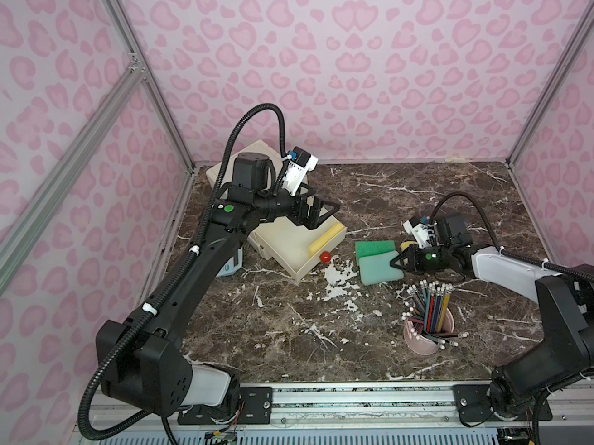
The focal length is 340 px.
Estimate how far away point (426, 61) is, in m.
0.986
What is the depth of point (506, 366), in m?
0.649
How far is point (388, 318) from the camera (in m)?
0.876
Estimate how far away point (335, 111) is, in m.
1.117
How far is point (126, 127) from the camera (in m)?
0.929
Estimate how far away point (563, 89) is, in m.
1.005
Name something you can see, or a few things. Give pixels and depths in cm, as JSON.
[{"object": "pink pencil cup", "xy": [417, 345], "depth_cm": 82.5}, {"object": "bundle of coloured pencils", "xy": [426, 304], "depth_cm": 77.7}]
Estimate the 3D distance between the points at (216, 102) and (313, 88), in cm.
31.2
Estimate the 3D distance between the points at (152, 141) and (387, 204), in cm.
77.3
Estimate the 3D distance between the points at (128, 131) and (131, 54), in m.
0.207
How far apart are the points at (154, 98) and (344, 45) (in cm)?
58.9
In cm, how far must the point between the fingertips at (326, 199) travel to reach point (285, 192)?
11.3
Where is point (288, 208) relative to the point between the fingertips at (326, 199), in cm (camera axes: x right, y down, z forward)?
-7.4, 1.5, -8.6
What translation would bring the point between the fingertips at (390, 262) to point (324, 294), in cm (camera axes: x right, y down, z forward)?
-17.8, 8.8, 1.7
